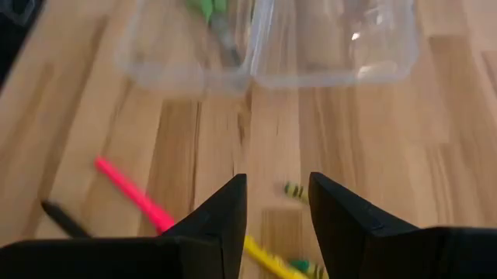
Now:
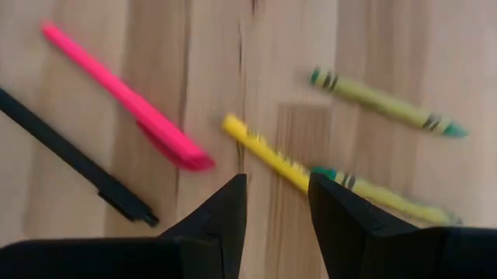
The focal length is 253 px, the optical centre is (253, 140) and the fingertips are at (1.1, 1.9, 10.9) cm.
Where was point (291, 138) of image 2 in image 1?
[273, 236]
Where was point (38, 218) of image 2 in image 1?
out of view
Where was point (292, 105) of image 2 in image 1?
[272, 209]
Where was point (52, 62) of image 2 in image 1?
[97, 184]
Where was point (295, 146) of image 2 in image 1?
[276, 242]
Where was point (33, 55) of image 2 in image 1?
[84, 179]
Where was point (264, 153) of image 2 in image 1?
[252, 249]
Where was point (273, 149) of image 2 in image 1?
[259, 246]
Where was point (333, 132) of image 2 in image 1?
[304, 230]
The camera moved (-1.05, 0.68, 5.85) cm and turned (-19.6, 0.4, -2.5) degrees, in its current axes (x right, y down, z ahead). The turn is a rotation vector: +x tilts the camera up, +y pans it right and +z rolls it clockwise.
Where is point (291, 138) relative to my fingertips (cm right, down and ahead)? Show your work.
In image 1: (273, 236)
Lens distortion: small
Without the rotation = (273, 236) rotated by (19.6, -0.4, 2.5) degrees = (268, 146)
Shift in x = 268 − 291 = -23 px
Pixels from centre = 268 − 253 = 15 px
Depth = (focal length × move right − pixels from centre × move ahead) ÷ shift = (253 × (-1.05) − 15 × 5.85) ÷ (-23) = (-265.65 − 87.75) ÷ (-23) = -353.4 ÷ (-23) = 15.4 cm
Right of the camera = (x − centre x) × depth ÷ focal length = (291 − 253) × 15.4 ÷ 253 = 2.3 cm
Down from the camera = (y − centre y) × depth ÷ focal length = (138 − 140) × 15.4 ÷ 253 = -0.1 cm
From the fingertips = (right, down, depth) − fingertips = (2.3, -0.1, 15.4) − (1.1, 1.9, 10.9) = (1.2, -2.0, 4.5) cm
If I closed now, would that point be between the fingertips? no
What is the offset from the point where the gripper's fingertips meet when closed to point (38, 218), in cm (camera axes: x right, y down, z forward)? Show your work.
In image 1: out of view, so can't triangulate
Depth by eye ≈ 15.7 cm
Right of the camera ≈ -13.6 cm
Down from the camera ≈ 5.0 cm
From the fingertips = (right, down, depth) − fingertips = (-13.6, 5.0, 15.7) − (1.1, 1.9, 10.9) = (-14.7, 3.1, 4.8) cm
If I closed now, would that point be between the fingertips? no
